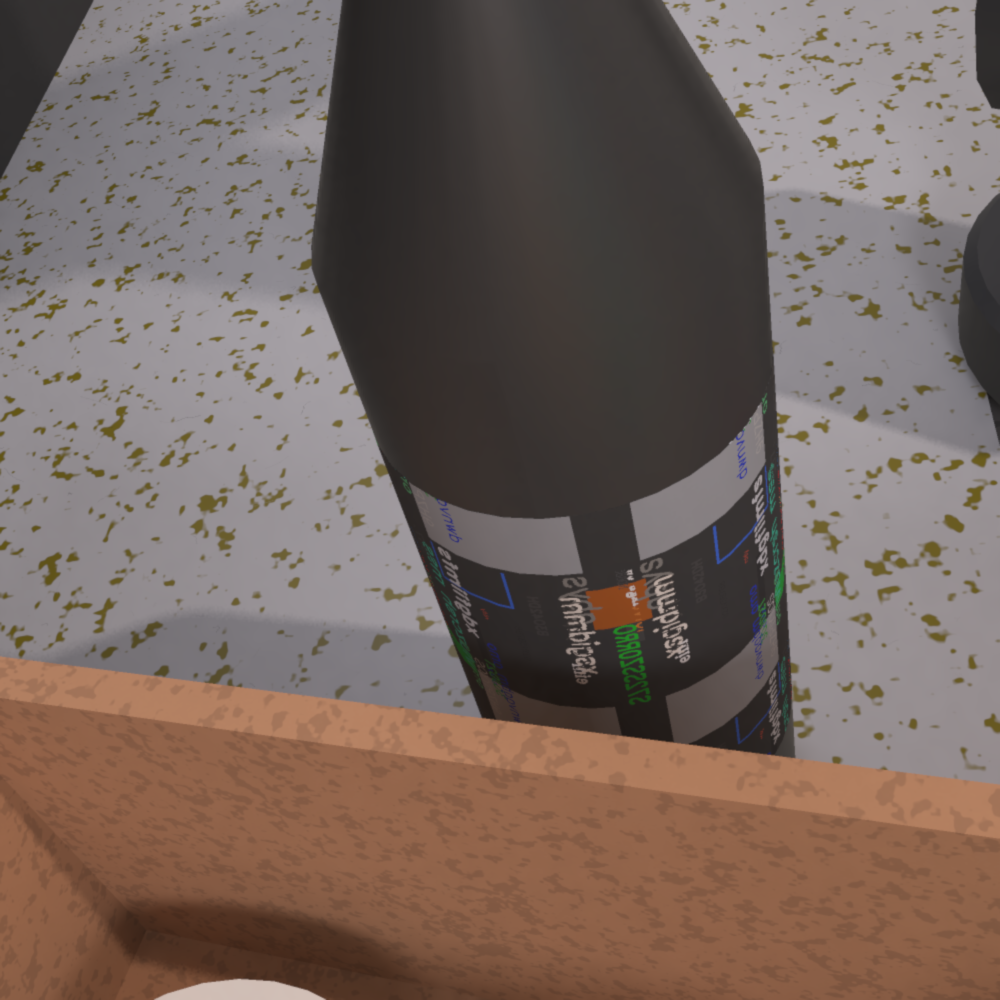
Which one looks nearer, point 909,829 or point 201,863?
point 909,829

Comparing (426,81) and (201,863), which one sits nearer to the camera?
(426,81)

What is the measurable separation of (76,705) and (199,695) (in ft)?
0.083

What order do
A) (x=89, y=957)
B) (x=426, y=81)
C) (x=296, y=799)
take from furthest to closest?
1. (x=89, y=957)
2. (x=296, y=799)
3. (x=426, y=81)

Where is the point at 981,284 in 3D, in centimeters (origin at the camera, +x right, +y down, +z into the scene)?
(15.1, -6.8, 39.9)

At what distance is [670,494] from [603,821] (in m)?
0.058

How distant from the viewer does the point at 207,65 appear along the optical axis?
2.244 feet

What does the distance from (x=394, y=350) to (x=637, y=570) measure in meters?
0.061

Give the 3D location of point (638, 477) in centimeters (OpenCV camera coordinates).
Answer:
(2.3, -0.4, 20.8)

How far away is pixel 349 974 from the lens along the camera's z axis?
1.052ft

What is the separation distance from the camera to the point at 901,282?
45.8cm

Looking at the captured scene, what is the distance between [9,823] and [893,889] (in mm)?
191

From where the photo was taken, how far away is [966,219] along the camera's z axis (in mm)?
475

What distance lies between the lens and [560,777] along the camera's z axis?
0.700 feet

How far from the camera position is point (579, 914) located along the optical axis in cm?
25.5

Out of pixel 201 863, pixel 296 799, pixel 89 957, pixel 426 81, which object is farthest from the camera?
pixel 89 957

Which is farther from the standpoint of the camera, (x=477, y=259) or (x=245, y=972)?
(x=245, y=972)

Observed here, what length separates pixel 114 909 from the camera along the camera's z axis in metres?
0.326

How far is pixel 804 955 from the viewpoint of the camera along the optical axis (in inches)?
9.51

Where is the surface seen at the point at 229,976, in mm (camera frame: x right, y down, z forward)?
(-70, 123, 327)

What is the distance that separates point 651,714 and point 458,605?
0.149 ft

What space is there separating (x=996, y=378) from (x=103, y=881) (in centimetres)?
30.0

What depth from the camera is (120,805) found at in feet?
0.906
